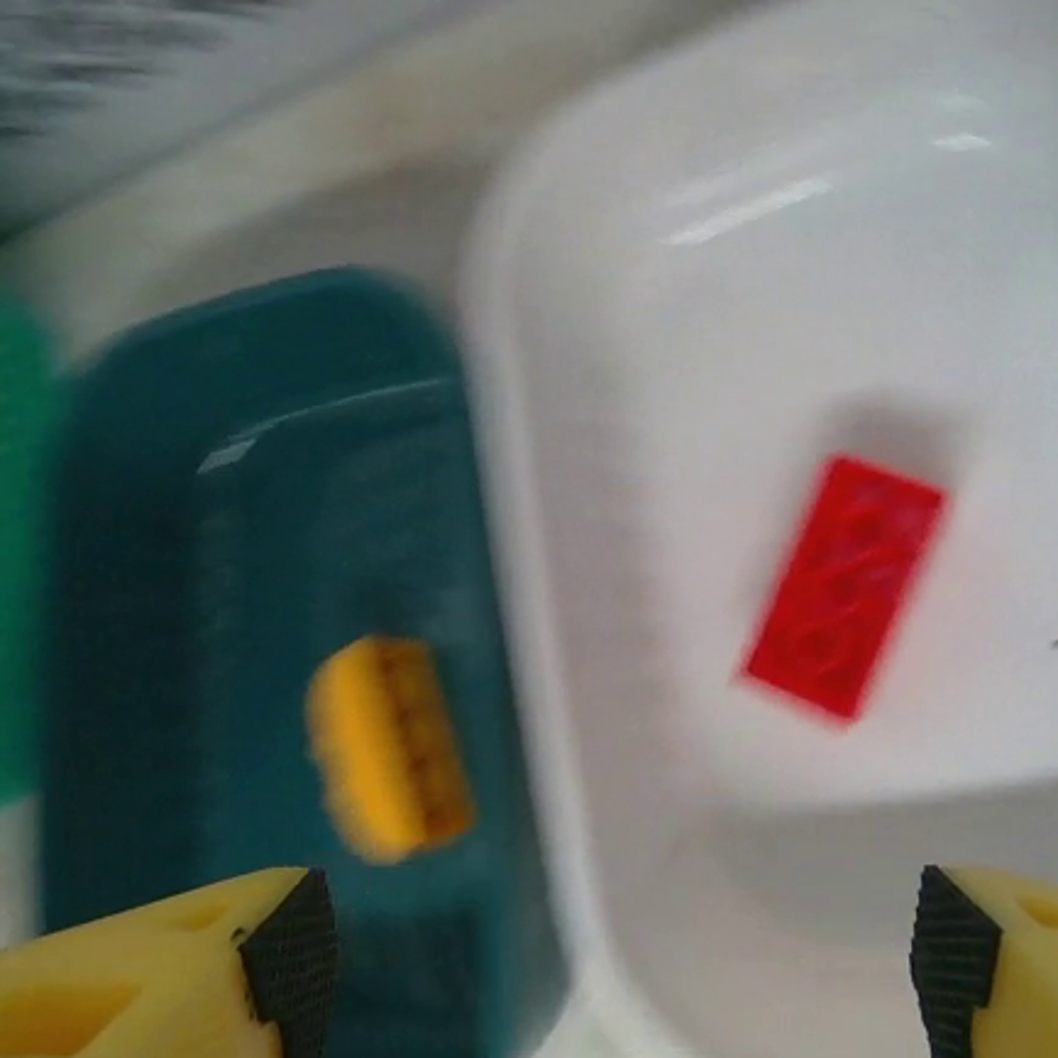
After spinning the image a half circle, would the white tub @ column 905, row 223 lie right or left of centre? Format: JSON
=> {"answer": "left"}
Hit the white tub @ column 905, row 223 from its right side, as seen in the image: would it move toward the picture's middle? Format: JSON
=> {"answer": "yes"}
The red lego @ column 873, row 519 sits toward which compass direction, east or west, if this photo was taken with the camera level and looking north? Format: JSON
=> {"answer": "east"}
